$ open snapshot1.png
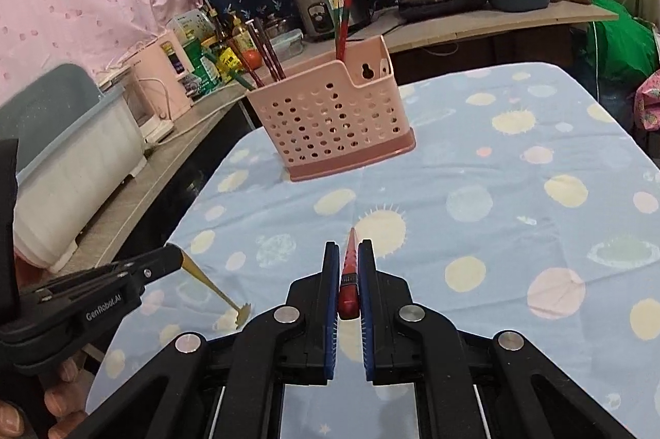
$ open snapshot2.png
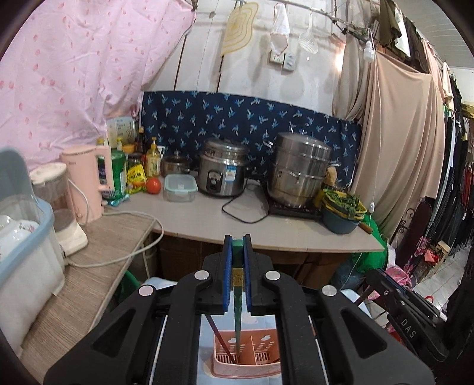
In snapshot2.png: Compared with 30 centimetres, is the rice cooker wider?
no
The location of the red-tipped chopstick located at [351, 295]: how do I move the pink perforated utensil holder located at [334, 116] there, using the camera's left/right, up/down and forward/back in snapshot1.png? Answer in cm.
1.9 right, 11.1 down, 29.0 back
